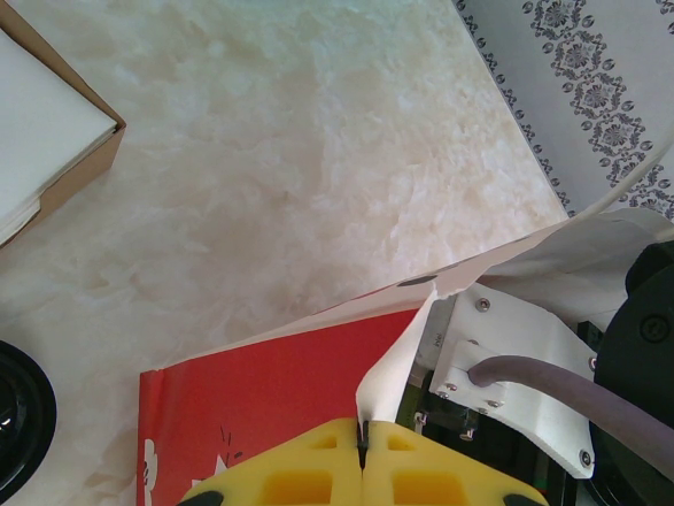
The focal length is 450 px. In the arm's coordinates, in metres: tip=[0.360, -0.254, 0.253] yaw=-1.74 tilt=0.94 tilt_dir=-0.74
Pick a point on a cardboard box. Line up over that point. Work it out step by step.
Cardboard box: at (77, 177)
Where the gripper would land: (145, 425)
Offset right in the image ≈ -0.056 m
Offset up in the image ≈ 0.137 m
Image right, in the arm's axes = (cos(yaw), sin(yaw)) = (cos(-1.74), sin(-1.74)) = (-0.168, -0.986)
Image up, in the arm's axes = (-sin(yaw), cos(yaw)) = (0.986, -0.168)
Move = offset right × image right + offset up × image up = -0.056 × (-0.168, -0.986) + 0.137 × (0.986, -0.168) = (0.144, 0.032) m
Goal = tip + move = (0.360, -0.254) + (0.144, 0.032) = (0.504, -0.222) m
Length of the move = √(0.144² + 0.032²) = 0.148 m
Lined up to begin with (within 0.02 m)? 0.148 ≥ 0.02, so no
